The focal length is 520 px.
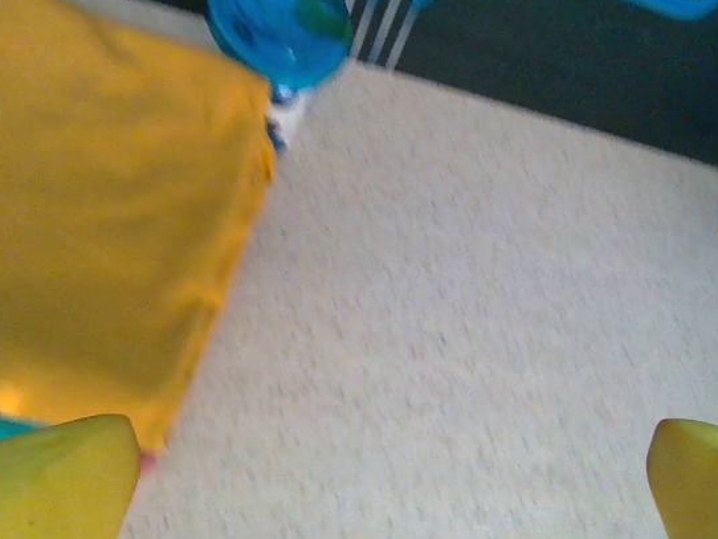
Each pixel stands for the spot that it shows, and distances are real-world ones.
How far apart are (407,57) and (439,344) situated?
27.7 centimetres

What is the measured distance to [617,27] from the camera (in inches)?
17.32

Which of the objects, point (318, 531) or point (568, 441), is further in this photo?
point (568, 441)

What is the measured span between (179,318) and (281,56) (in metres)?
0.184

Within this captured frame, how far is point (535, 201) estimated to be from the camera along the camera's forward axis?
47.3 cm

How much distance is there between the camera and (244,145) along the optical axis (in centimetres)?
27.1

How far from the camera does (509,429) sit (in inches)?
14.27

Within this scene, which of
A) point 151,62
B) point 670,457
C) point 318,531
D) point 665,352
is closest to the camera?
point 670,457

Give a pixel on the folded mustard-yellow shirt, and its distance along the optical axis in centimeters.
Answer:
[81, 204], 23.6 centimeters

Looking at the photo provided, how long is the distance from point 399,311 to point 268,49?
0.199 meters

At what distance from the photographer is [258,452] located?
310 millimetres

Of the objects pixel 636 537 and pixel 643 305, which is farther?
pixel 643 305

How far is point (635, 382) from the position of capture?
1.355 ft

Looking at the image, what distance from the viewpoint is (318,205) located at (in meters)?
0.401

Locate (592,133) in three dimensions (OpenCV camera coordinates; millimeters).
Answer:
(257, -150, 548)

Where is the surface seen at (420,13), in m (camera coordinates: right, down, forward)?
(0.054, -0.224, 0.441)

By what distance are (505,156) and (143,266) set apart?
36.3cm

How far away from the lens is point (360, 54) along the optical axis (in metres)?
0.482
